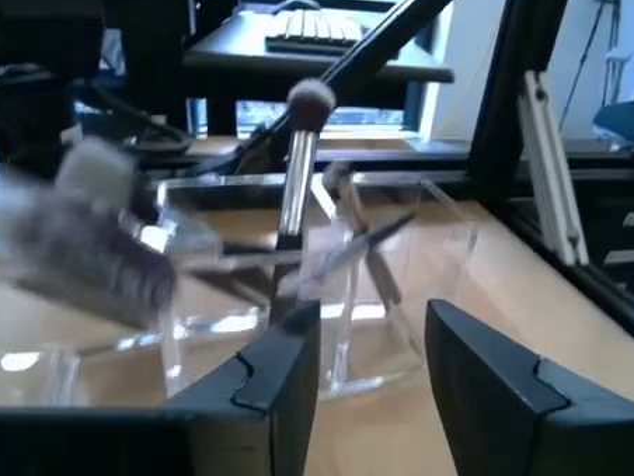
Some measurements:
<question>Need depth of pixel (213, 312) from the camera.</question>
<answer>Maybe 0.239 metres.</answer>
<question>How far does the camera sit from pixel (587, 287)?</question>
<answer>Looks like 0.293 metres.</answer>
<question>How far away from the viewer does pixel (390, 416) sit?</question>
<answer>Close to 0.194 metres.</answer>
<question>How far into the scene is pixel (401, 384), counting from the camera?</question>
<answer>0.210 metres or so.</answer>
<question>How far apart are pixel (153, 458) and pixel (390, 416) in real space, point to point?</question>
<answer>It's about 0.175 metres.</answer>
<question>How far is pixel (41, 312) from where the picture was taken?</question>
<answer>Somewhere near 0.240 metres.</answer>
